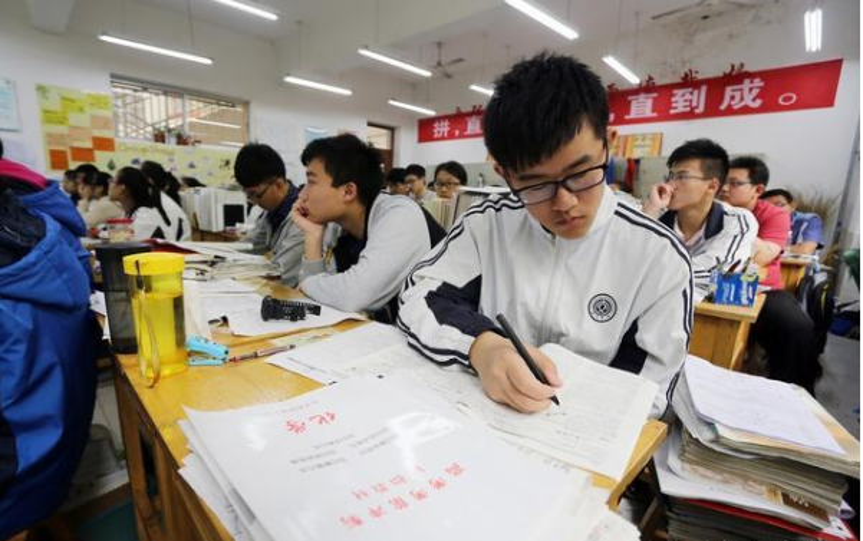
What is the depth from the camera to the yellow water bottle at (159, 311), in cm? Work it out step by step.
Edges: (152, 251), (173, 374)
Actual size across the line of sight ≈ 21.0 cm
Apparent size = √((173 - 152)² + (374 - 251)²) = 125 px
Focal length ≈ 410 px
Depth = focal length × actual size / apparent size = 410 × 21.0 / 125 = 68.9 cm
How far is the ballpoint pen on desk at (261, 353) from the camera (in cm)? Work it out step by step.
Edges: (227, 360), (295, 346)
Actual size across the line of sight ≈ 13.5 cm
Apparent size = √((295 - 227)² + (360 - 346)²) = 69 px
Depth = focal length × actual size / apparent size = 410 × 13.5 / 69 = 80.2 cm
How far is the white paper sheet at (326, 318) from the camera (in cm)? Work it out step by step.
Edges: (228, 324), (363, 316)
Actual size across the line of sight ≈ 32.9 cm
Apparent size = √((363 - 228)² + (324 - 316)²) = 135 px
Depth = focal length × actual size / apparent size = 410 × 32.9 / 135 = 99.9 cm
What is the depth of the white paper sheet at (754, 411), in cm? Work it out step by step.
Edges: (687, 358), (843, 453)
Actual size across the line of sight ≈ 37.1 cm
Apparent size = √((843 - 687)² + (453 - 358)²) = 183 px
Depth = focal length × actual size / apparent size = 410 × 37.1 / 183 = 83.1 cm
